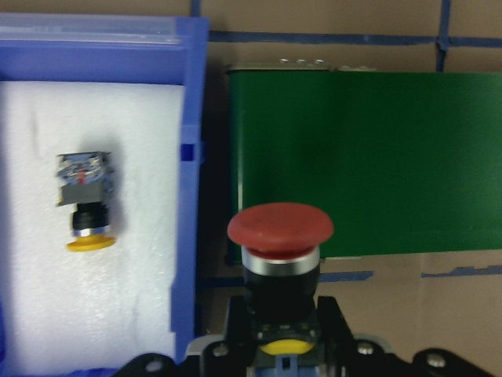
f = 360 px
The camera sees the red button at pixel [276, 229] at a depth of 127 mm.
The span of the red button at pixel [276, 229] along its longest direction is 39 mm.
